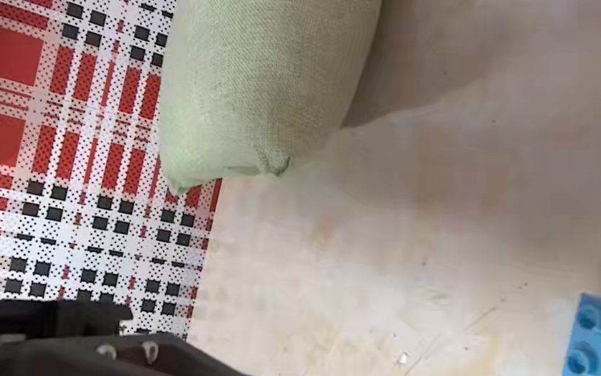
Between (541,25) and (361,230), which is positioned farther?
(361,230)

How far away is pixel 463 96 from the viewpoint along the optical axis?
0.309 meters

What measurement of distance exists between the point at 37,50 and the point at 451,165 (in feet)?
2.085

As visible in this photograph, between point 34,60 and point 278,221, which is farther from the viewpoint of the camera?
point 34,60

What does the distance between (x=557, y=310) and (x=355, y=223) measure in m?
0.179

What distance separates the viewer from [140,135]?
0.757 metres

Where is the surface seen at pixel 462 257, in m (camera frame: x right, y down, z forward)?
(0.090, 0.036, 0.283)

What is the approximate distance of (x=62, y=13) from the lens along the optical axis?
0.690 m

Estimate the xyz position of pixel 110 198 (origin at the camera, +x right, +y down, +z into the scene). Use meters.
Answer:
(-0.304, 0.015, 0.741)

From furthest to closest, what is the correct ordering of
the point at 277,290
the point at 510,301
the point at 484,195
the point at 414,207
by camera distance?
the point at 277,290
the point at 414,207
the point at 484,195
the point at 510,301

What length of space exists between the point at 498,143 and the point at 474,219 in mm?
41

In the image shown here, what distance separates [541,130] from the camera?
0.836 ft

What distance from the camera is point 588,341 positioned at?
0.639ft

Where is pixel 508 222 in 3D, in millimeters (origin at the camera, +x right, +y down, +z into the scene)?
(105, 17, 261)

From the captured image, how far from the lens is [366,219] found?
379mm

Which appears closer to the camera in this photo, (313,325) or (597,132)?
(597,132)

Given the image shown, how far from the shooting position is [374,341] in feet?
1.115

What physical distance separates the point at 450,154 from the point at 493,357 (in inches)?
4.45

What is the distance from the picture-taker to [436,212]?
310 millimetres

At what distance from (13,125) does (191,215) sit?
30.0 cm

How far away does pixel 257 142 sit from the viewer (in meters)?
0.303

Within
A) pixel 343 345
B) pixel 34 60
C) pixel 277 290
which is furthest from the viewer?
pixel 34 60

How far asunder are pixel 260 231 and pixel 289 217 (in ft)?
0.253
